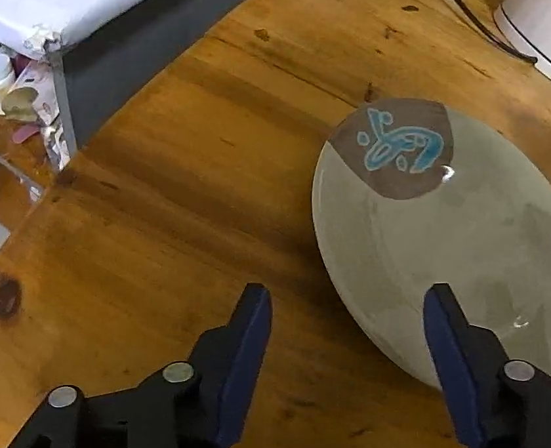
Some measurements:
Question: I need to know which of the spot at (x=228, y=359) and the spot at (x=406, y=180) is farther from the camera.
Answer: the spot at (x=406, y=180)

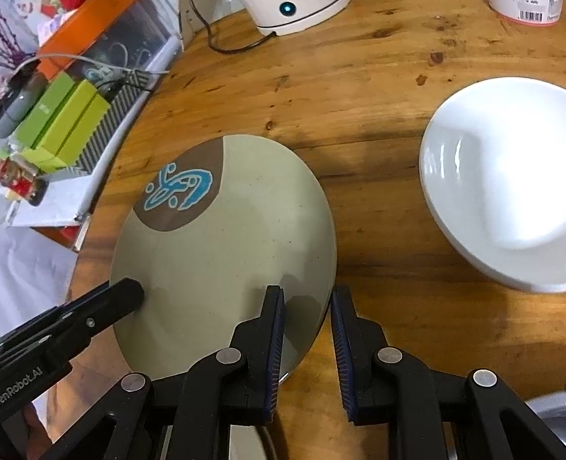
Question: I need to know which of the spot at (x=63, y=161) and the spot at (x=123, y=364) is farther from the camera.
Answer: the spot at (x=63, y=161)

